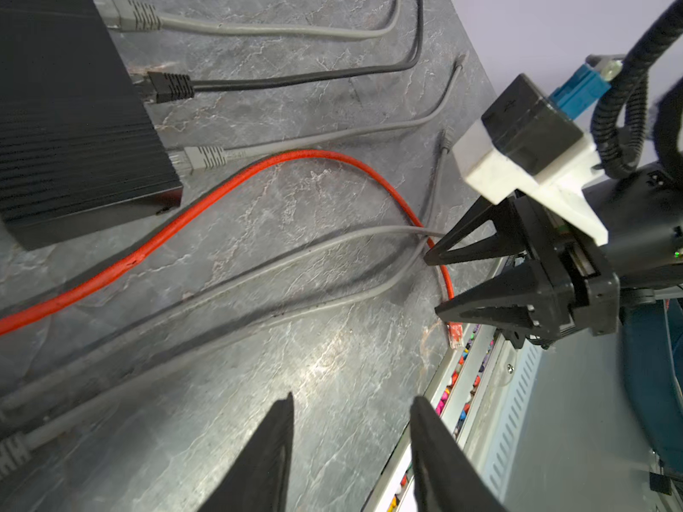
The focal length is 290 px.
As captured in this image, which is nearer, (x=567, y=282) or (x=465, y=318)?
(x=567, y=282)

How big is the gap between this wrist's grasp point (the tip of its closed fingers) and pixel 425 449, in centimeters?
2.9

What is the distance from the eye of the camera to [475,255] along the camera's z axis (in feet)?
0.789

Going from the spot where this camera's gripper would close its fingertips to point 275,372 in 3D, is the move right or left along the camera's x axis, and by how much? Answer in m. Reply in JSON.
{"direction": "left", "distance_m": 0.043}

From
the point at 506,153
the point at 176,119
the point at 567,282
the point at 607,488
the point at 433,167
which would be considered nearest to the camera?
the point at 506,153

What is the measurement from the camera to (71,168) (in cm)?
13.0

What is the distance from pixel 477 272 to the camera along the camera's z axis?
339 millimetres

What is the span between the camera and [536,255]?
0.582 feet

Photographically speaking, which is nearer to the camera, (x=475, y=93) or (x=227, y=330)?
(x=227, y=330)

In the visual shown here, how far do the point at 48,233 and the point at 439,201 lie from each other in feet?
1.037

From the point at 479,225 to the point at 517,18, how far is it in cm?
48.3

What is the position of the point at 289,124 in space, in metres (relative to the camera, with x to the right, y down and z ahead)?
(-0.041, -0.098, 0.231)

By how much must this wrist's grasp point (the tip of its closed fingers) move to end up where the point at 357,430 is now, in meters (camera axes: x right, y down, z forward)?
(0.011, 0.067, 0.113)

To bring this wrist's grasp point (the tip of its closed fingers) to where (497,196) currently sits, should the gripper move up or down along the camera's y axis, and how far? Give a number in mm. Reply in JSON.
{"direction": "up", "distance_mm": 77}

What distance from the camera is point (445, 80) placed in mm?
402

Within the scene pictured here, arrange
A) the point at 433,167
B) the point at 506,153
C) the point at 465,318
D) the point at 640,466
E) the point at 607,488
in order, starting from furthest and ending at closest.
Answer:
the point at 640,466 > the point at 607,488 > the point at 433,167 > the point at 465,318 > the point at 506,153

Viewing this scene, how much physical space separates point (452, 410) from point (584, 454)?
285 millimetres

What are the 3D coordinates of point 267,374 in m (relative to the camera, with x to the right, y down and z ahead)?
(-0.046, 0.069, 0.181)

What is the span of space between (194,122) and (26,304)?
125 mm

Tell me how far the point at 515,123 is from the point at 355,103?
192mm

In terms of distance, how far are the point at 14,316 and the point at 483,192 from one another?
212 millimetres

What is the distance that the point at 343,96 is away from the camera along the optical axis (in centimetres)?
27.3

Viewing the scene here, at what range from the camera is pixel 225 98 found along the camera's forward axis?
204 millimetres

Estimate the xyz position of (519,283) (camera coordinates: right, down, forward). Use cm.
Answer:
(11.0, 1.6, 17.7)

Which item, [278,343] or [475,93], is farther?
[475,93]

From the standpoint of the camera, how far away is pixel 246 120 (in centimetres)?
21.0

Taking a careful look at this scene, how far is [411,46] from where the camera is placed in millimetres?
367
